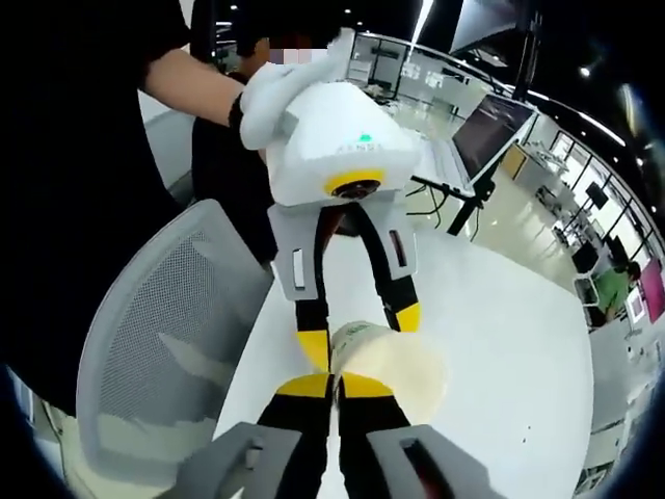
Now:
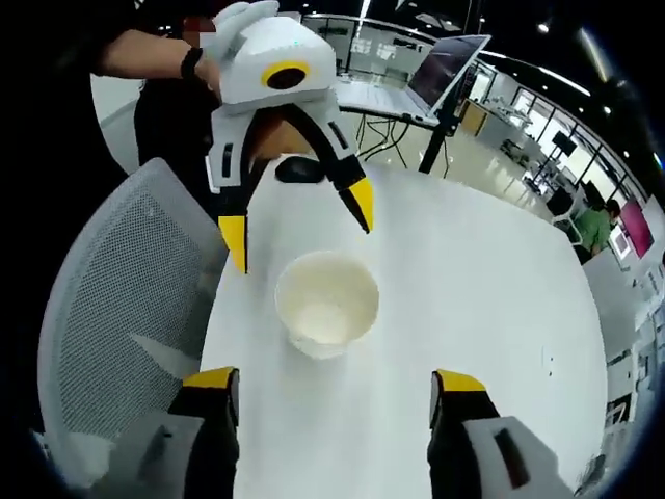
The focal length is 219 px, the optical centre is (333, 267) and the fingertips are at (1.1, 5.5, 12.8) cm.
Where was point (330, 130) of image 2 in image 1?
[390, 239]
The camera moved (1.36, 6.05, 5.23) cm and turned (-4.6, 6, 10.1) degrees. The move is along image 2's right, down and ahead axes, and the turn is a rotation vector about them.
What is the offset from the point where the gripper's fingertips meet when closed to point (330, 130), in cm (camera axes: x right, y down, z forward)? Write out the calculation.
Same point in image 1: (390, 239)
Lens distortion: too large to triangulate
Depth: about 15.2 cm
Right of the camera: about -0.2 cm
Down from the camera: about -11.1 cm
From the fingertips = (right, down, depth) - fingertips = (-0.2, -11.1, 15.2) - (1.1, 5.5, 12.8) = (-1.3, -16.6, 2.4) cm
Would closing now pinch that exact spot? no
